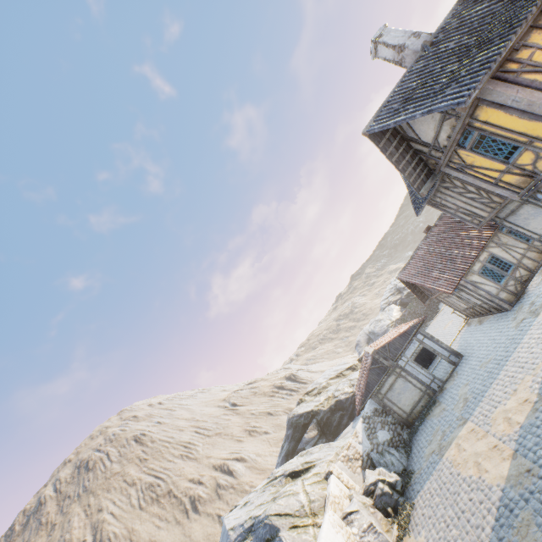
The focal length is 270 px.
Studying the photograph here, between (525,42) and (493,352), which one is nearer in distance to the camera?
(525,42)

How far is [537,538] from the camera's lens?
6516 mm

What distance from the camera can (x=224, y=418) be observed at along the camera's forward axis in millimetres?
59562

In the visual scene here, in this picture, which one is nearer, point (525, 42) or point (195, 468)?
point (525, 42)

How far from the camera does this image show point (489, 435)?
1038cm

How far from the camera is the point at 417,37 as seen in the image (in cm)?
1125

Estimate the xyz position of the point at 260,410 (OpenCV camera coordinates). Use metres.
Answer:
(-2.23, 29.32, 57.03)

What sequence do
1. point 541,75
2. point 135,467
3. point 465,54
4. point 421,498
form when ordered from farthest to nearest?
point 135,467 > point 421,498 > point 465,54 > point 541,75

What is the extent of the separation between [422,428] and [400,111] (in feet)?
56.0

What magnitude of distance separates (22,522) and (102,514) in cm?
3021

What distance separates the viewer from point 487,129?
28.8 ft

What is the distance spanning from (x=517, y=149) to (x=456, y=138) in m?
1.82

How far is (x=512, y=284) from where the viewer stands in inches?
622

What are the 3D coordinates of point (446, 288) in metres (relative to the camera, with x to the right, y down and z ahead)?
(10.91, 1.08, 16.83)

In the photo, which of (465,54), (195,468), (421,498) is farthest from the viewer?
(195,468)

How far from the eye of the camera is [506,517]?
24.9 ft

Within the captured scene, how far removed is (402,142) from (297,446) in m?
30.1

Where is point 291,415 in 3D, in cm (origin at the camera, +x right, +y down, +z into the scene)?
(234, 1629, 3058)

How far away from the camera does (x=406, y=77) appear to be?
1067 centimetres

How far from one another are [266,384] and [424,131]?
66.3 m

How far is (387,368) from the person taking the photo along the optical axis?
60.5 ft

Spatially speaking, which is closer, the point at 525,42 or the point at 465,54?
the point at 525,42

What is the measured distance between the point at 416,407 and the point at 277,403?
44258 mm
